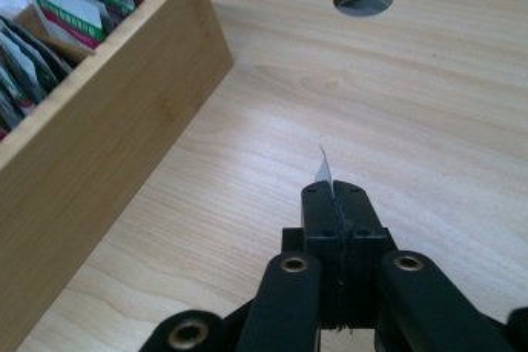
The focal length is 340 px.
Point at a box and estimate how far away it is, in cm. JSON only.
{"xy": [62, 176], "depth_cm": 16.7}
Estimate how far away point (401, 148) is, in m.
0.208
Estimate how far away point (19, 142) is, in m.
0.147
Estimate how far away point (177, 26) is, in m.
0.197
